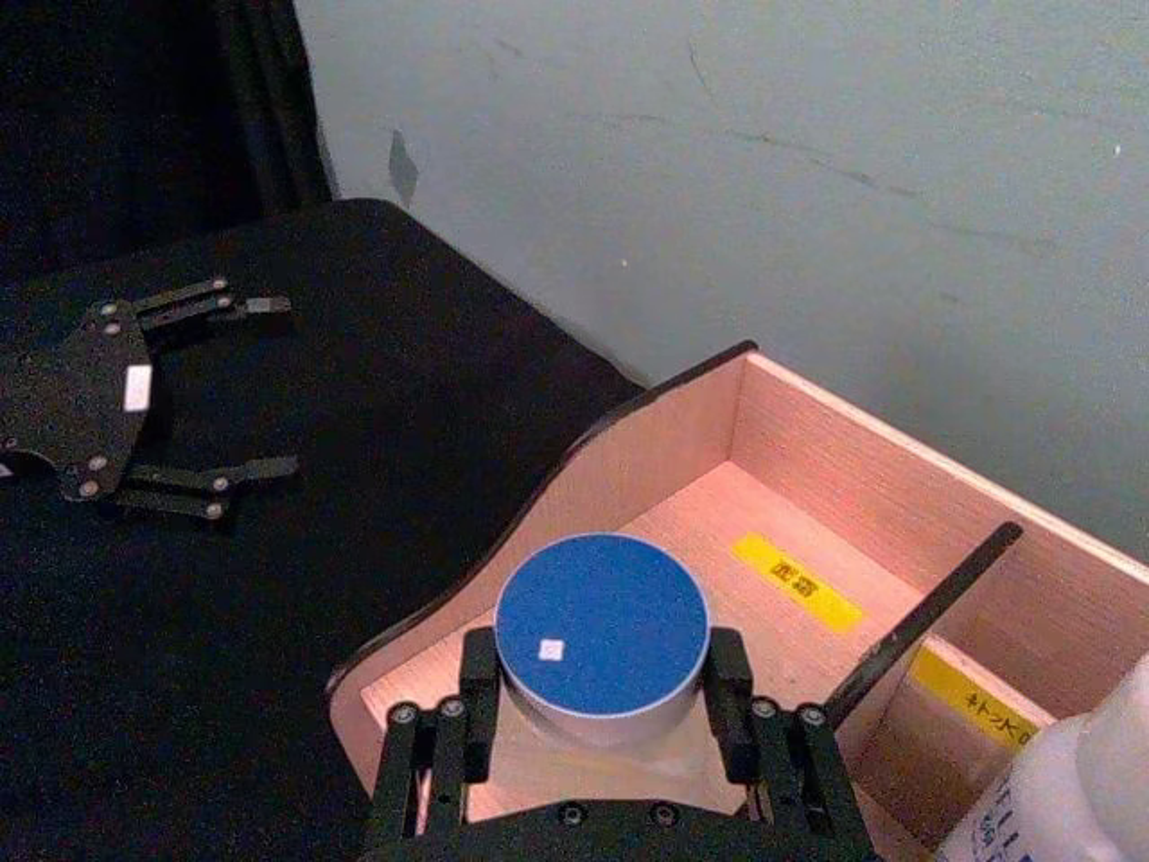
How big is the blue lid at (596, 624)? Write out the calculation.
True size ≈ 4.5 cm
Edges: (494, 624), (708, 624)
Size in the image = 708 - 494 = 214 px
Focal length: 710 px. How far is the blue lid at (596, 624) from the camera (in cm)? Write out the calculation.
Distance from the camera = focal length * true size / size in the image = 710 * 4.5 / 214 = 14.9 cm
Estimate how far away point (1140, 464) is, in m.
0.250
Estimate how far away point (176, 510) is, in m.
0.246
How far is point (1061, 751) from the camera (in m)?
0.126
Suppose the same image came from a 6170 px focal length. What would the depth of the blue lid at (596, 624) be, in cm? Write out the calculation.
Distance from the camera = focal length * true size / size in the image = 6170 * 4.5 / 214 = 129.7 cm
